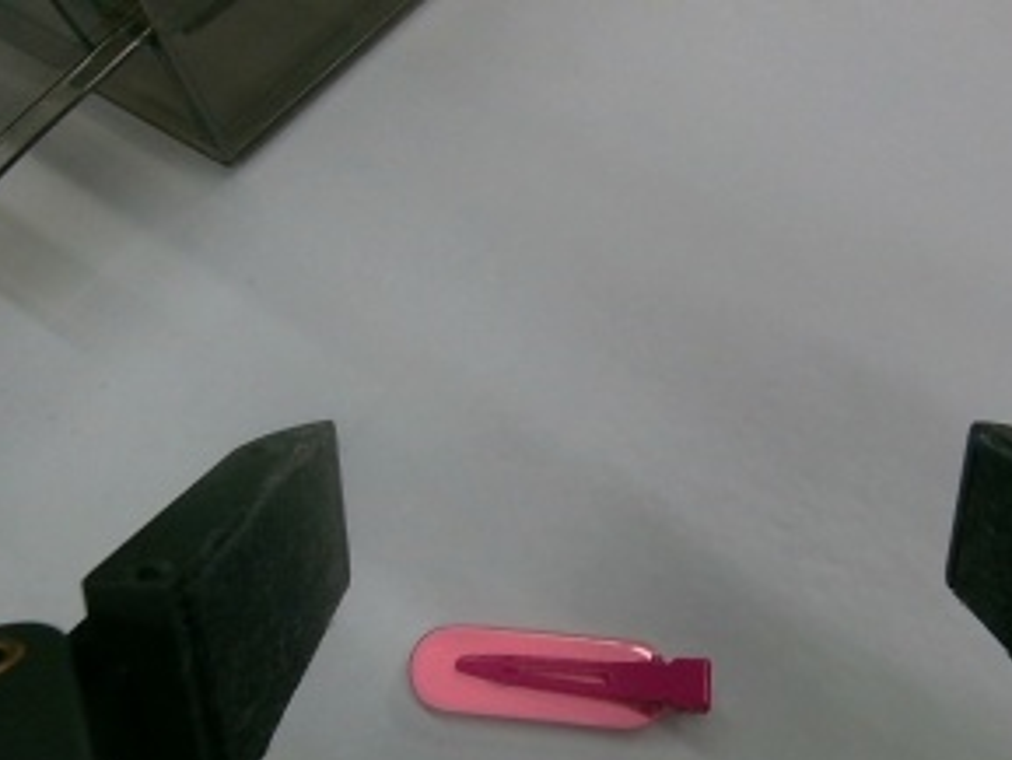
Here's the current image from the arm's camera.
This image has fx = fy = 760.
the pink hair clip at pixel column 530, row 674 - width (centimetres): 1.5
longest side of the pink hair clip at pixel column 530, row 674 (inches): 2.1
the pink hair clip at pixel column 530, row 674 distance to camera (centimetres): 13.8
